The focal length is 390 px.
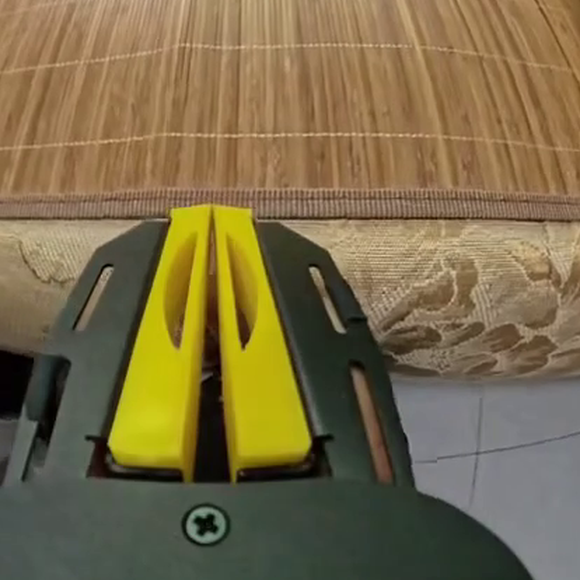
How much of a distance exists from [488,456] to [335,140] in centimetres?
84.4

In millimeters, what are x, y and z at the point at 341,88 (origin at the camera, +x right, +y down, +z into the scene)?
(36, -123, 224)

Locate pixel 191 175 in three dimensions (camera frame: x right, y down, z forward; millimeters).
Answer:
(-56, -65, 211)

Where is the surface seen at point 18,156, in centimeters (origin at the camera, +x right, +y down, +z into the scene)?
(-18.1, -8.7, 21.0)

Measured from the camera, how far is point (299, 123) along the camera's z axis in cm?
21.9

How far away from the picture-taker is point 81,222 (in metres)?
0.206

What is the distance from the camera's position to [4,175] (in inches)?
8.14

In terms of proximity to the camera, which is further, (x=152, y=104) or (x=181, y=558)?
(x=152, y=104)

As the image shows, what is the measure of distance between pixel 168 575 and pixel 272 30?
28.6 cm

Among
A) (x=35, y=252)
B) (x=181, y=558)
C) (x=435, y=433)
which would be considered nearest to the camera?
(x=181, y=558)

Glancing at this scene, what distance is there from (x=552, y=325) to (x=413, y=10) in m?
0.240

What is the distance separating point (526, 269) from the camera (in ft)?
0.707

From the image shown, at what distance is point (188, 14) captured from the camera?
0.230m

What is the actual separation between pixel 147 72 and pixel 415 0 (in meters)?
0.209

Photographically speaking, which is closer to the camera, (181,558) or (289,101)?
(181,558)

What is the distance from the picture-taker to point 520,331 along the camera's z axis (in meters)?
0.237

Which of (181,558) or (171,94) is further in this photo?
(171,94)

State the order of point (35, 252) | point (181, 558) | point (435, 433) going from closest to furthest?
1. point (181, 558)
2. point (35, 252)
3. point (435, 433)

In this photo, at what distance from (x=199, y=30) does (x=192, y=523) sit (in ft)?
0.926

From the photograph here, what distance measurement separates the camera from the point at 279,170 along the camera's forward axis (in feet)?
0.702

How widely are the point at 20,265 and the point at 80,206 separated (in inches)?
2.26

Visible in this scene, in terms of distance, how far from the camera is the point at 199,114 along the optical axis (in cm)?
21.7

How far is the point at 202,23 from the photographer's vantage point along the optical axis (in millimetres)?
229
